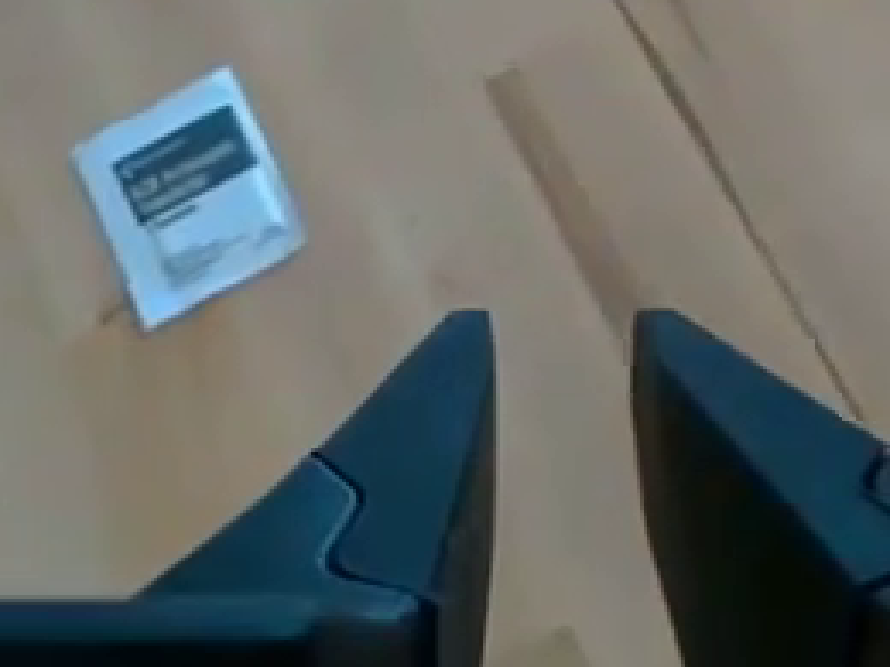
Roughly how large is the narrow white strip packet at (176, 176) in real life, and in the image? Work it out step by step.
Real size ~ 5.5 cm
Edges: (144, 111), (232, 286)
Size in the image = sqrt((232 - 144)**2 + (286 - 111)**2) = 196 px
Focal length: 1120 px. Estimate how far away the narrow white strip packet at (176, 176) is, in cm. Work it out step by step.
Depth = focal length * real size / size in the image = 1120 * 5.5 / 196 = 31.4 cm
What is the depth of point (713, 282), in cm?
29.0
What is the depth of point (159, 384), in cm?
29.2
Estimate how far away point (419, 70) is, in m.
0.31
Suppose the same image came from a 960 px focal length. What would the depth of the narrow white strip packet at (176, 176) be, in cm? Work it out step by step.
Depth = focal length * real size / size in the image = 960 * 5.5 / 196 = 26.9 cm
